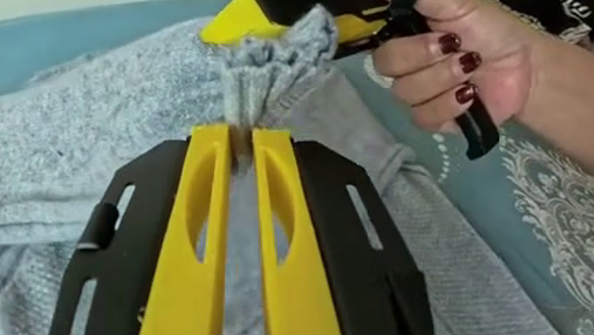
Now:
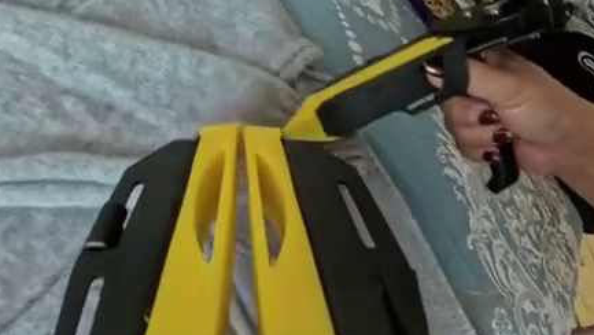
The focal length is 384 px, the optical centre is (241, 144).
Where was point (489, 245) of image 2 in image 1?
[570, 271]
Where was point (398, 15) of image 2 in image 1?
hidden
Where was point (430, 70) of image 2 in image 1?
moved
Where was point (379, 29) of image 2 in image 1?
hidden
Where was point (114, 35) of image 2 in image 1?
hidden
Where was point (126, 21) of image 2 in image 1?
hidden
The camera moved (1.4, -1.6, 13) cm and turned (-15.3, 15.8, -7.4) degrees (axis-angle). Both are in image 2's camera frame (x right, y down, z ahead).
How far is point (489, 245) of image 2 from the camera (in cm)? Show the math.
In image 1: (570, 271)
Lens distortion: too large to triangulate
Estimated depth ≈ 31.9 cm
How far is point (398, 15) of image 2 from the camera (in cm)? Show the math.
In image 1: hidden, so can't triangulate
Estimated depth ≈ 47.8 cm
